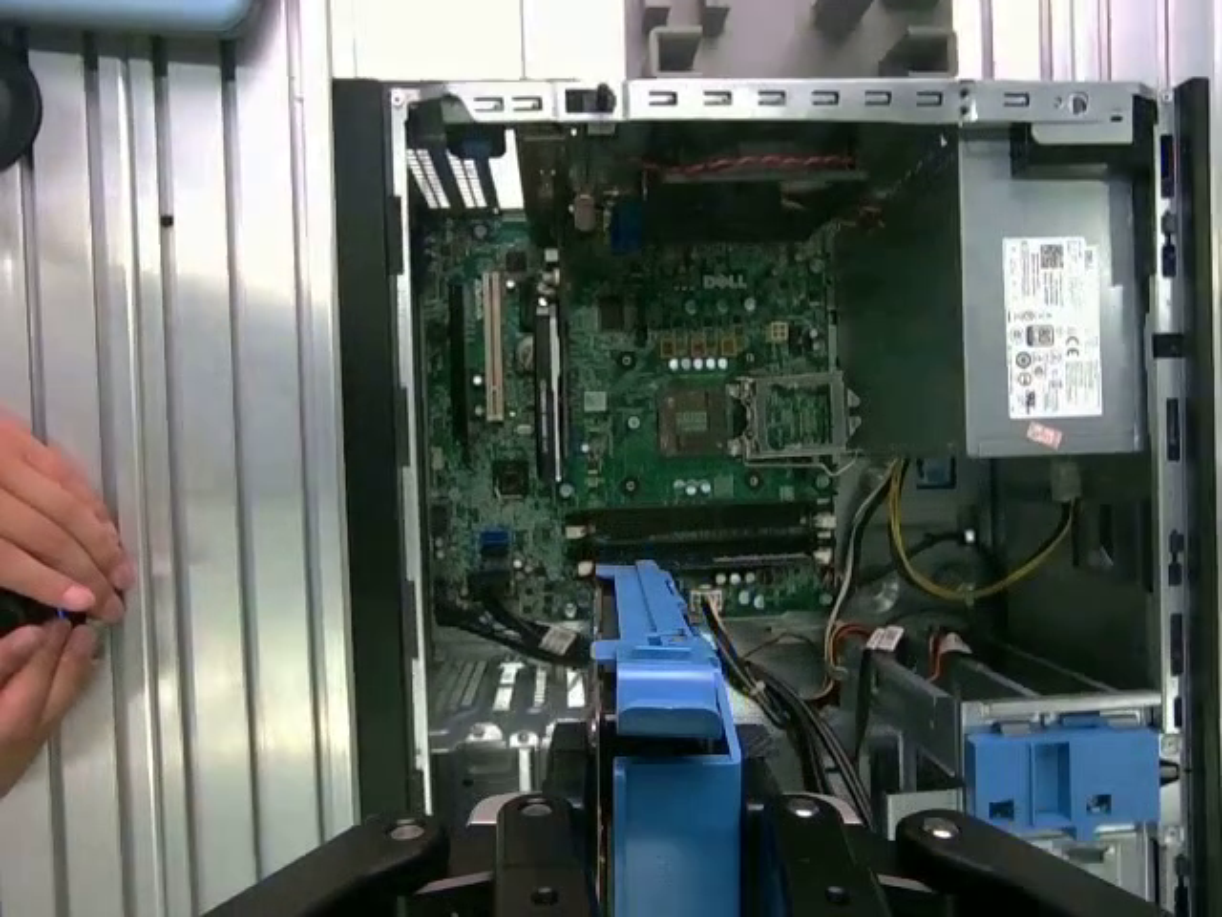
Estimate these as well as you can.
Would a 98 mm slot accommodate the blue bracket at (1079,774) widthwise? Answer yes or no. yes
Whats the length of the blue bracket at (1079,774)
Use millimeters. 83 mm
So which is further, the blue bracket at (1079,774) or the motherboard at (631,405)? the motherboard
